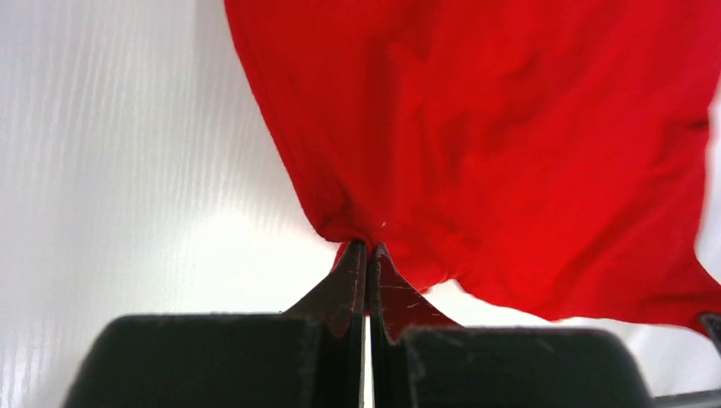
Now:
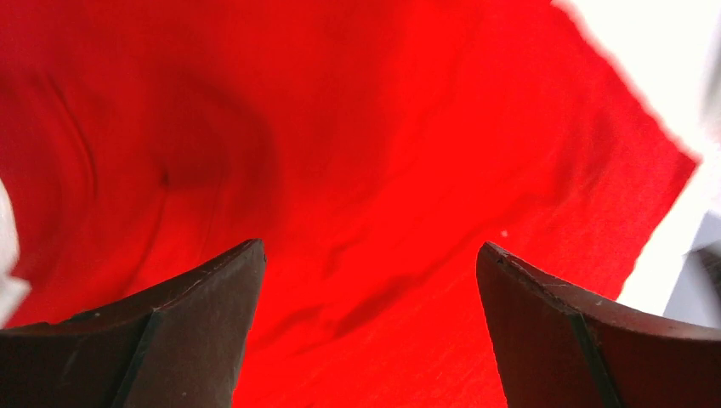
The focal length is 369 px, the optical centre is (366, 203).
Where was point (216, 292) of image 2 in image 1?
on the gripper
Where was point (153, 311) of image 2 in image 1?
on the gripper
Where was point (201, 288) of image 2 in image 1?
on the gripper
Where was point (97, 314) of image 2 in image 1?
on the gripper
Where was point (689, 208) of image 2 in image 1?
out of view
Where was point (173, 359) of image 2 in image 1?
on the gripper
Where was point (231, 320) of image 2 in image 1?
on the gripper
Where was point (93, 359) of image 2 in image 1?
on the gripper
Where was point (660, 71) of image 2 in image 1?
out of view
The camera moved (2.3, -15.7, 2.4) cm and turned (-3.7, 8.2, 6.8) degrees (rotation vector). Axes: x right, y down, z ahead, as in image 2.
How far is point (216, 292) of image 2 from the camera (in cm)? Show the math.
Same point in image 1: it moves with the camera, so can't triangulate
Depth ≈ 10.5 cm
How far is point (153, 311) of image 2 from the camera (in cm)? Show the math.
Same point in image 1: it moves with the camera, so can't triangulate
Depth ≈ 7.8 cm
